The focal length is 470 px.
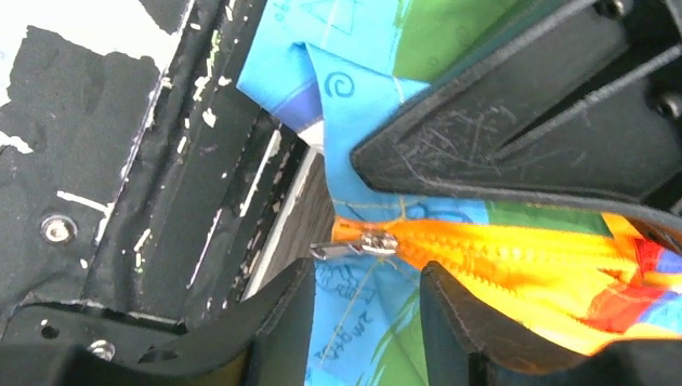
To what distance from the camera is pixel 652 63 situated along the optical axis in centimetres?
10.3

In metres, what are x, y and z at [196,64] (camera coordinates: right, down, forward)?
(-0.057, -0.051, 0.193)

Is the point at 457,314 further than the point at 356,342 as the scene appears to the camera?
No

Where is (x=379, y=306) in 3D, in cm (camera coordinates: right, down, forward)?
(1.5, 4.3, 17.6)

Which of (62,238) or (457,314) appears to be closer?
(457,314)

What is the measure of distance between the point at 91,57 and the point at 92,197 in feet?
0.174

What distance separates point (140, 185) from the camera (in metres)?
0.197

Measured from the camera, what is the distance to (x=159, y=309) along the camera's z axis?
0.213 metres

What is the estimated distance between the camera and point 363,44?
0.516 feet

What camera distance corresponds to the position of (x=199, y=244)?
0.211m

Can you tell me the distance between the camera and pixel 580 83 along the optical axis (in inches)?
4.41

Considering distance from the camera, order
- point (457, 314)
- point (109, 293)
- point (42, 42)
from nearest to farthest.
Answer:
point (457, 314) < point (42, 42) < point (109, 293)

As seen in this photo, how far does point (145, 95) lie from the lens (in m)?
0.188

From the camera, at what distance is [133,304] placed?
20.8 centimetres

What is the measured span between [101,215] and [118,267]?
0.078 ft

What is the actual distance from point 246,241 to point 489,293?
11.3 centimetres

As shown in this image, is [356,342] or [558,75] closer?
[558,75]

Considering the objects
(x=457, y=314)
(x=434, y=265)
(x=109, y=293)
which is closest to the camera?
(x=457, y=314)

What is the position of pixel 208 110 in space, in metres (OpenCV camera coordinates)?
(-0.054, -0.034, 0.198)

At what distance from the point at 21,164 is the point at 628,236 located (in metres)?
0.223

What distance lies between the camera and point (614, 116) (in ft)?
0.371

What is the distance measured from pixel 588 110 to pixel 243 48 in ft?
0.448

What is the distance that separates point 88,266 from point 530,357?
0.182 meters
